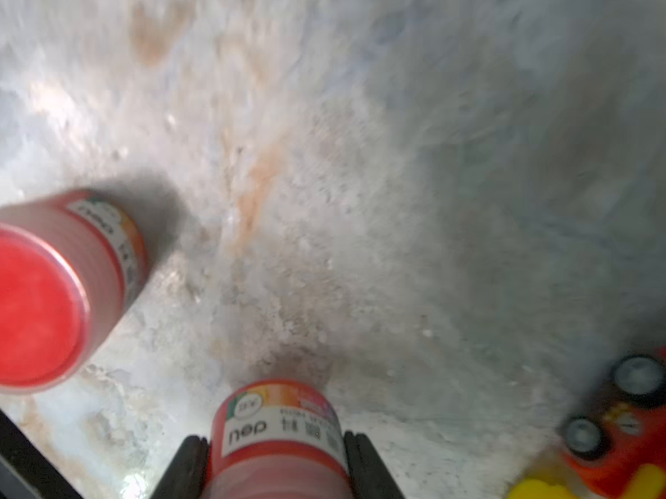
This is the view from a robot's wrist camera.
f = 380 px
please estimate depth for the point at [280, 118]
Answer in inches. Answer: 3.6
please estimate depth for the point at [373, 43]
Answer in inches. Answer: 3.6
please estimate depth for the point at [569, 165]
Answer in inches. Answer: 4.3
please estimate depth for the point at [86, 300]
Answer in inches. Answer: 2.5
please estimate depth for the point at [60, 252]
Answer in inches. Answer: 2.4
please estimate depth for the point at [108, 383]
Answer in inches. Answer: 4.0
